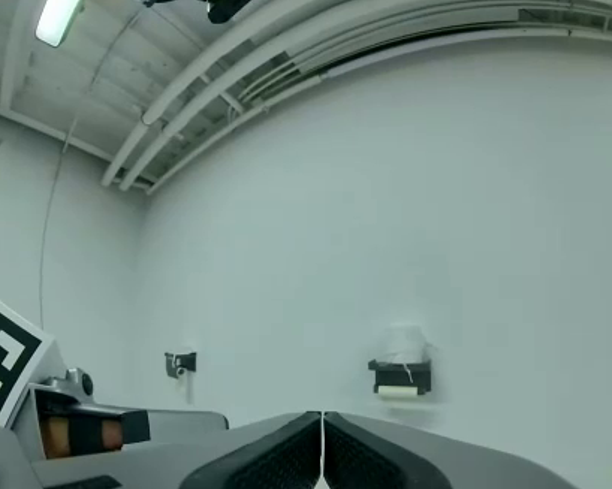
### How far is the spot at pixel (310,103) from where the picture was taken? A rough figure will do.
1.24 m from the camera.

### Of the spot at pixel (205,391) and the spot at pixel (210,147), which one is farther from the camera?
I'd go with the spot at pixel (210,147).

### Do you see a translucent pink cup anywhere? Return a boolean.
false

